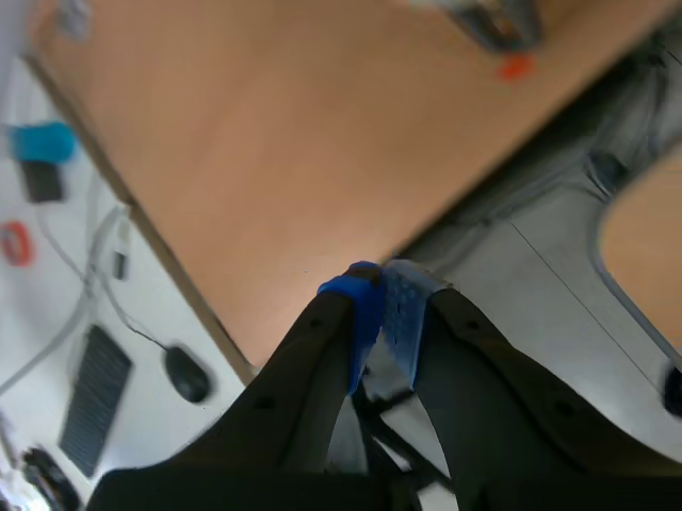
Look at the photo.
Q: depth from camera for the point at (369, 175)
In inches, please.
A: 17.4 inches.
Q: am i right that the point at (386, 163) is further from camera than the point at (346, 296)
A: Yes.
Q: The point at (645, 382) is how far from the camera (inches)?
A: 38.3 inches.
Q: Where along the depth axis is the point at (628, 259), counting from the camera (inches)?
A: 13.1 inches.
Q: From the camera, how far is the point at (168, 366) (inches)?
A: 25.0 inches.
Q: Can you tell if the point at (149, 433) is more than 10 inches away from the camera?
A: Yes.
